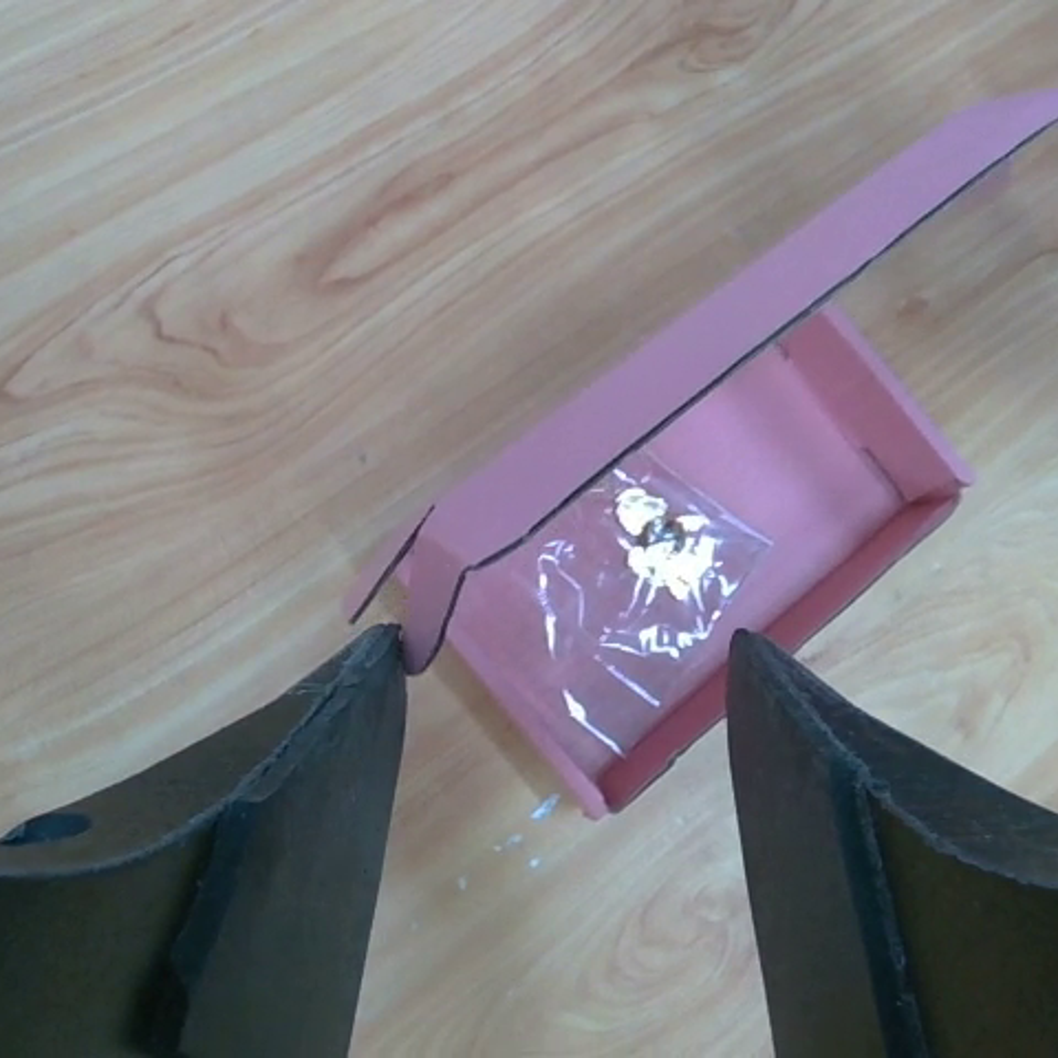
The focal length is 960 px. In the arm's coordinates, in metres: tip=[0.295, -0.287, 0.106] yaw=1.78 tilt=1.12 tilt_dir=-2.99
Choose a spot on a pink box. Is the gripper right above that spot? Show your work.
Pink box: at (772, 424)
Where the gripper would land: (520, 688)
Error right in the image ≈ 0.069 m
Error up in the image ≈ 0.073 m
Image right, in the arm's axes = (cos(yaw), sin(yaw)) = (cos(1.78), sin(1.78)) = (-0.208, 0.978)
Image up, in the arm's axes = (-sin(yaw), cos(yaw)) = (-0.978, -0.208)
Move = error right * image right + error up * image up = 0.069 * (-0.208, 0.978) + 0.073 * (-0.978, -0.208) = (-0.086, 0.052) m
New position = tip + move = (0.295, -0.287) + (-0.086, 0.052) = (0.209, -0.235) m
Distance to move = sqrt((-0.086)^2 + 0.052^2) = 0.100 m
Lined up (within 0.02 m)? 0.100 >= 0.02, so no
